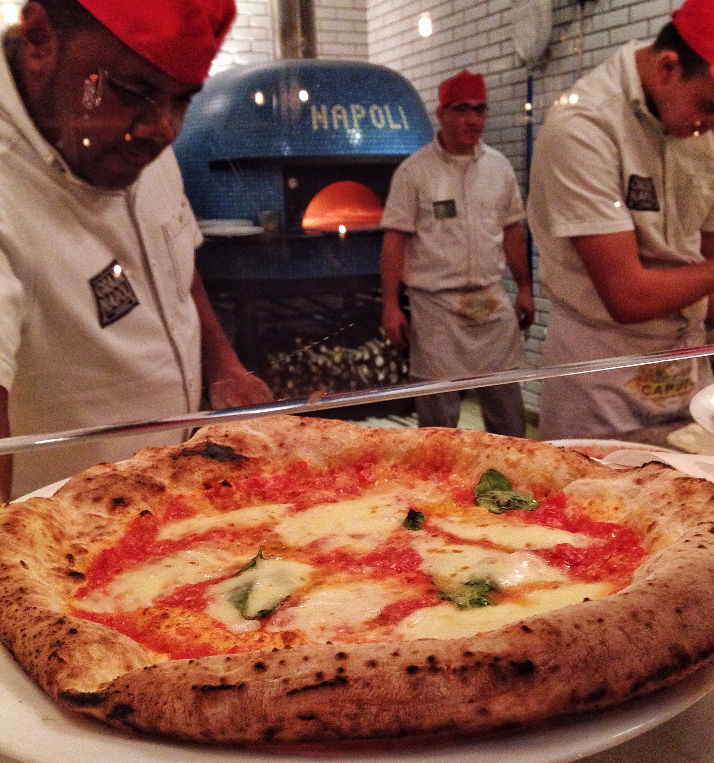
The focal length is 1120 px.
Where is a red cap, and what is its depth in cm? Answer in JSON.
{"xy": [462, 88], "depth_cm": 487.8}
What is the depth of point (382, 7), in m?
3.934
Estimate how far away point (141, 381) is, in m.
3.341
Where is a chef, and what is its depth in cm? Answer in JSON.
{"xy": [458, 263], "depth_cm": 487.2}
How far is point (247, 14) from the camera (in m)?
3.803
